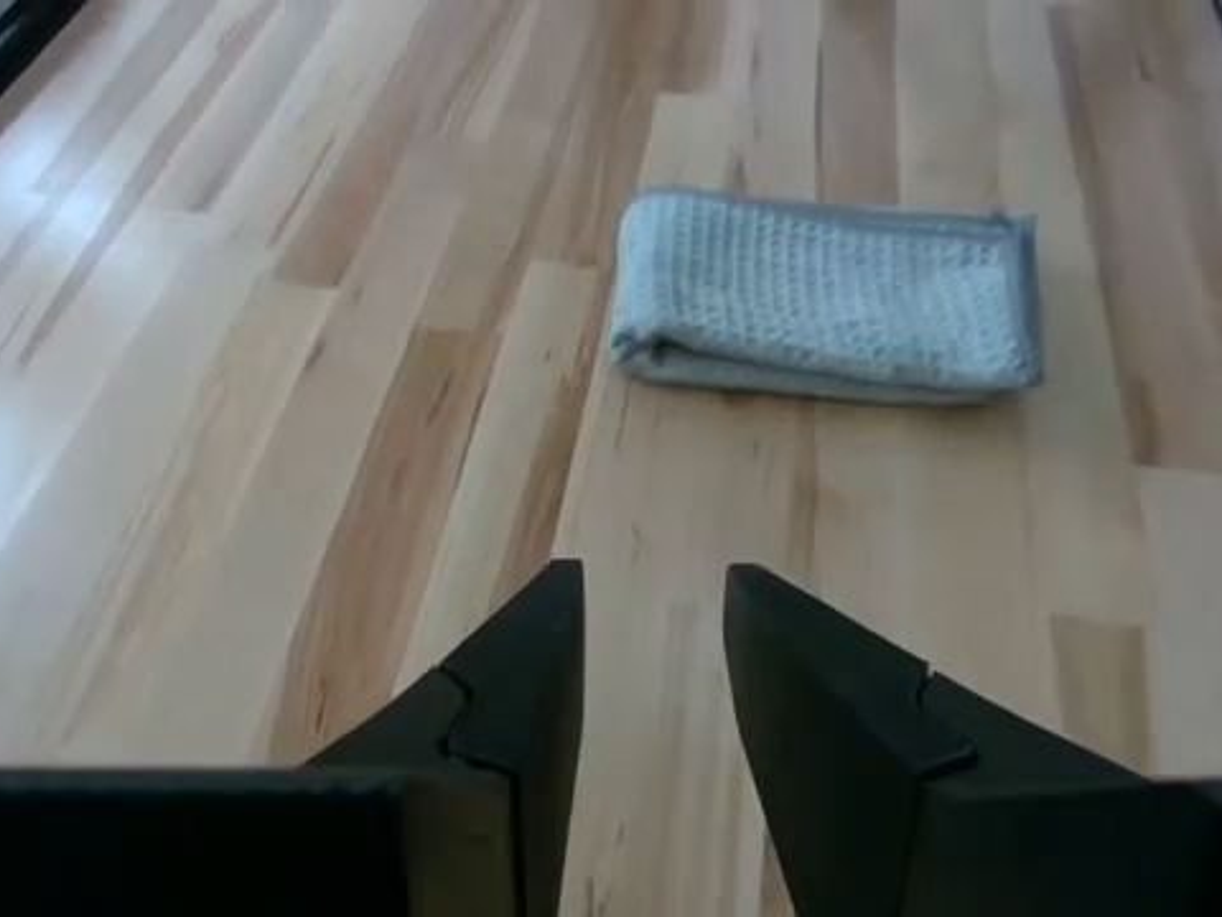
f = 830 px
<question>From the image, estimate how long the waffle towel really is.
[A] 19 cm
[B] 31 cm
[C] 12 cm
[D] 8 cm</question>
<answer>A</answer>
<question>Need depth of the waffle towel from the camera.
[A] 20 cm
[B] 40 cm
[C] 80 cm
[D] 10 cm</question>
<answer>B</answer>
